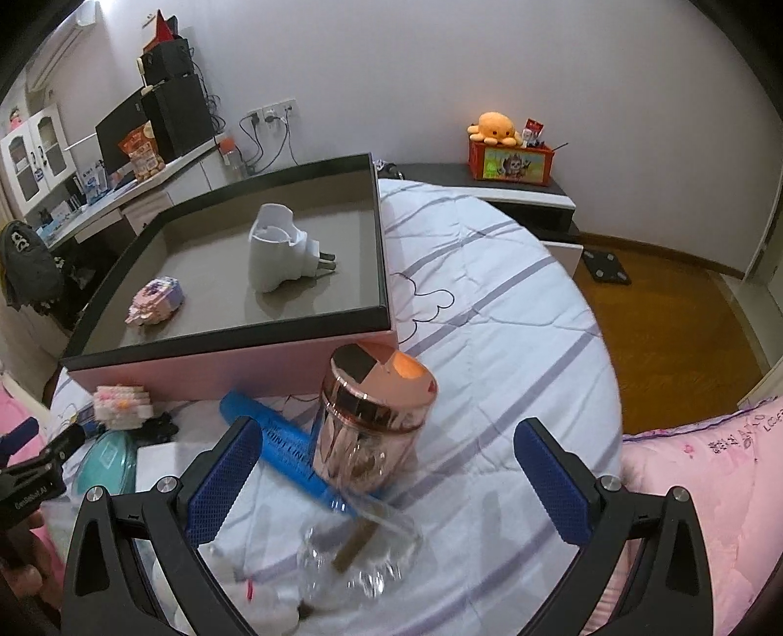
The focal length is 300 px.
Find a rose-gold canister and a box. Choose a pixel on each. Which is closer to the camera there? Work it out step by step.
Rose-gold canister: pixel (379, 394), depth ≈ 10.4 cm
Box: pixel (515, 164), depth ≈ 95.2 cm
Compare the depths: 10.4 < 95.2
Closer to the camera: rose-gold canister
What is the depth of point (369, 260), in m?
0.237
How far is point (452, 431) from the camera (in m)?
0.146
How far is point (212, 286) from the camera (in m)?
0.244
